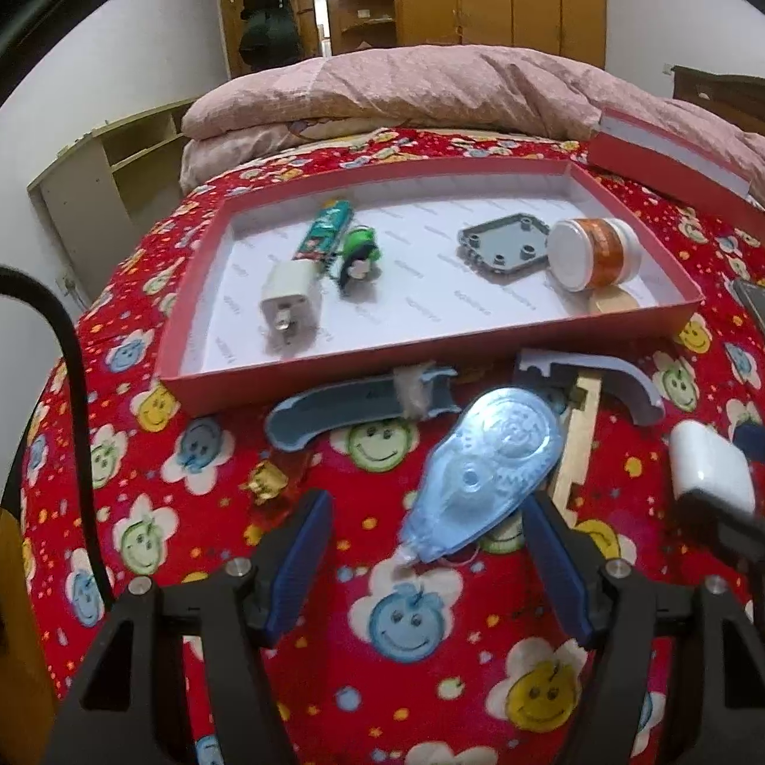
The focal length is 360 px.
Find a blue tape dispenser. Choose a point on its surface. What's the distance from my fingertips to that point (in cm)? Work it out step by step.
Where the fingertips would meet: at (424, 496), depth ≈ 13.1 cm
Blue tape dispenser: at (506, 442), depth ≈ 13.4 cm
Forward = object depth − fingertip depth = 13.4 − 13.1 = 0.3 cm
Right of the fingertips ≈ 3.1 cm
Down from the fingertips ≈ -2.0 cm
Distance = √(forward² + right² + down²) = √(0.3² + 3.1² + (-2.0)²) = 3.7 cm
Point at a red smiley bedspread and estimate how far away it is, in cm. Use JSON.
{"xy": [445, 665], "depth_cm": 10.1}
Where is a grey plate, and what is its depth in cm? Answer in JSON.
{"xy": [504, 245], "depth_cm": 20.5}
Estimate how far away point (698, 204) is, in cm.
29.6
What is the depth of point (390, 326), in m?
0.175
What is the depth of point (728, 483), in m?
0.102
